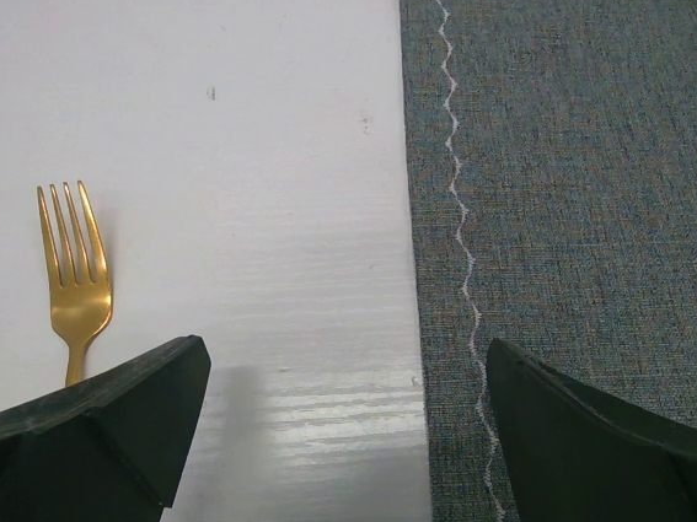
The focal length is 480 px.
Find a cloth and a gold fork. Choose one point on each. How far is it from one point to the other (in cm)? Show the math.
Cloth: pixel (577, 123), depth ≈ 21.8 cm
Gold fork: pixel (79, 288), depth ≈ 19.7 cm
Offset in the image plane ≈ 22.8 cm
Depth offset = 21.8 - 19.7 = 2.1 cm
Straight-line distance = √(offset in the image plane² + depth offset²) = √(22.8² + 2.1²) = 22.9 cm
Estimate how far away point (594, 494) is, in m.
0.082
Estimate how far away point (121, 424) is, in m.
0.100
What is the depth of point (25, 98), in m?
0.238
